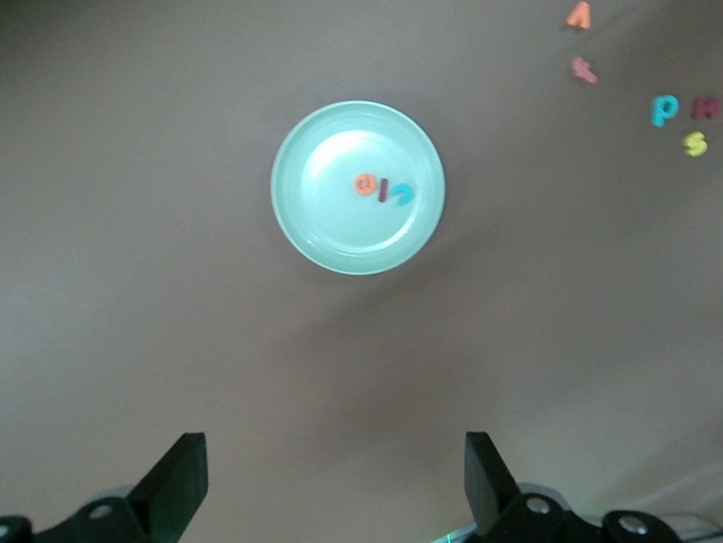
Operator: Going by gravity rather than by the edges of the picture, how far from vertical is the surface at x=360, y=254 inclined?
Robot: around 70 deg
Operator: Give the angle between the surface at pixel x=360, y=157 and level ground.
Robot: around 1 deg
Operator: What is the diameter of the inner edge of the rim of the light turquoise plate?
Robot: around 7 in
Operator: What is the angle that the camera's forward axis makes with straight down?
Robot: around 15 deg
